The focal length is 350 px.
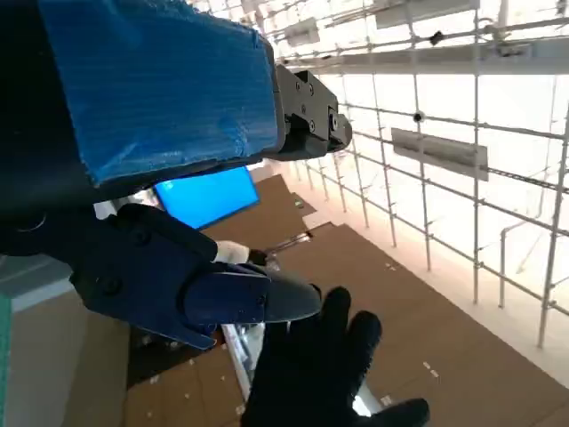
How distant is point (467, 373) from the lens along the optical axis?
6.824 ft

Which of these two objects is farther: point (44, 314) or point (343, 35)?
point (343, 35)

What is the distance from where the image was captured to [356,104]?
4.05m

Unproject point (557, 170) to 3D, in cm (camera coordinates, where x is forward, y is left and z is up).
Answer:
(219.8, -174.9, 28.9)

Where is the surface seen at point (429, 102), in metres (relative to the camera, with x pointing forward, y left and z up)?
(2.992, -1.264, 0.975)

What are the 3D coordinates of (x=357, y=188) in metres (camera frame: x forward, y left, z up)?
(4.561, -0.973, 0.361)

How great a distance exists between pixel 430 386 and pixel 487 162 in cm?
170.2

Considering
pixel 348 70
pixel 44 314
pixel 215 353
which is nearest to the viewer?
pixel 44 314

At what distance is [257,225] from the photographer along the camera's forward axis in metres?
3.94

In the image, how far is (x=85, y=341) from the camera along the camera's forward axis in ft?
7.58

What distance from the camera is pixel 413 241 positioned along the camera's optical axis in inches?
146.03

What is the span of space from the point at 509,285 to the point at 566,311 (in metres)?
0.47

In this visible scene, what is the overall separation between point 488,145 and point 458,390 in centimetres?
175.3

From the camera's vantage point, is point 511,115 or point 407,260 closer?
point 511,115

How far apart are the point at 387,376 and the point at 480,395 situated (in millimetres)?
513

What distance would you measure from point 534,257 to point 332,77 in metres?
2.93

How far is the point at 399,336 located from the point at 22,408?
215.1 cm

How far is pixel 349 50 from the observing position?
11.937 ft

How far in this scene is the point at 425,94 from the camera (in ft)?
9.88

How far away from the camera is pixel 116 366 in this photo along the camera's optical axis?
8.578 feet

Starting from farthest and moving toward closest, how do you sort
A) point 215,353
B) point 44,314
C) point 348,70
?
point 348,70 > point 215,353 > point 44,314

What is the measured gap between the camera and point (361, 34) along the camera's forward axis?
340.4cm

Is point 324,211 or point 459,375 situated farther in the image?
point 324,211
